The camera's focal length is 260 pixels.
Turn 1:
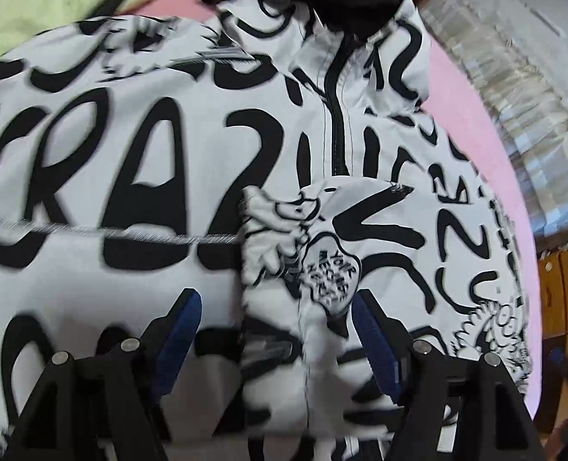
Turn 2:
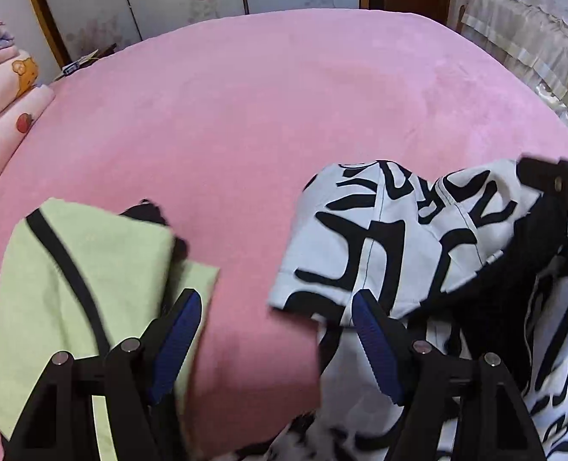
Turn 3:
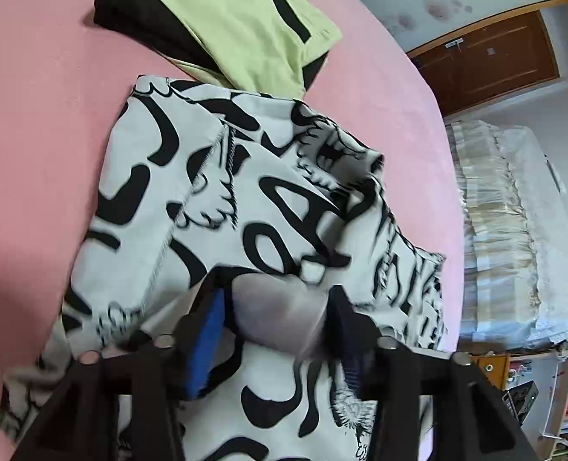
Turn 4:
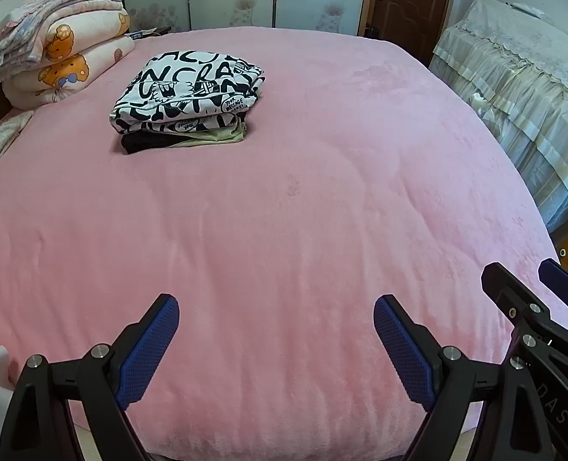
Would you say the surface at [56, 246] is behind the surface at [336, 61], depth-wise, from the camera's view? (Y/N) N
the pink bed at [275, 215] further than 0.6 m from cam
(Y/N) N
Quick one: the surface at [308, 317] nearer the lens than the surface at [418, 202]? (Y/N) Y
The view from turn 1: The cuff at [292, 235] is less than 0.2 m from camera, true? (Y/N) Y
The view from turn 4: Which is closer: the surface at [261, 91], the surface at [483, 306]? It's the surface at [483, 306].
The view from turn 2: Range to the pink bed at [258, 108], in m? It's about 0.333 m away.
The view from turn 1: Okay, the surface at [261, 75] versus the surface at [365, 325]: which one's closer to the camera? The surface at [365, 325], I think.
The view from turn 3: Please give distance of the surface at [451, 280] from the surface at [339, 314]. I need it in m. Estimated: 0.668 m.
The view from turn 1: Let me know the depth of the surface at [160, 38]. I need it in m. 0.133 m.
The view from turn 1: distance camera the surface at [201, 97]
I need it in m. It's about 0.139 m away.
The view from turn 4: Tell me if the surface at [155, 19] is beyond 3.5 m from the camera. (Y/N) N
